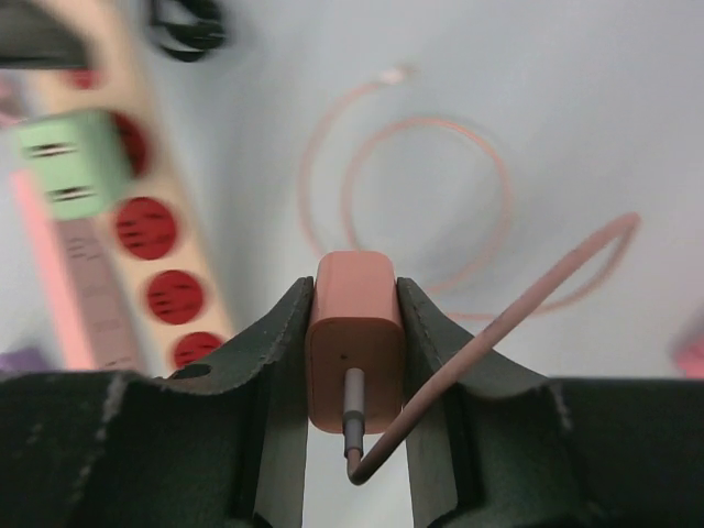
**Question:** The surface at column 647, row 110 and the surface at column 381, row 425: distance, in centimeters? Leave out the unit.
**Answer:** 28.9

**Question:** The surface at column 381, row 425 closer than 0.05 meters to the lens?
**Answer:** No

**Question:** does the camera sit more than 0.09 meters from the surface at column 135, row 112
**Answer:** Yes

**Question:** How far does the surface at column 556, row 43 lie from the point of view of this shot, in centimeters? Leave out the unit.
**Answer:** 29.9

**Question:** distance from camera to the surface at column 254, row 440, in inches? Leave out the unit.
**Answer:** 2.7

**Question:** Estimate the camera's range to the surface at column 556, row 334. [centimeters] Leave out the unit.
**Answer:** 28.6

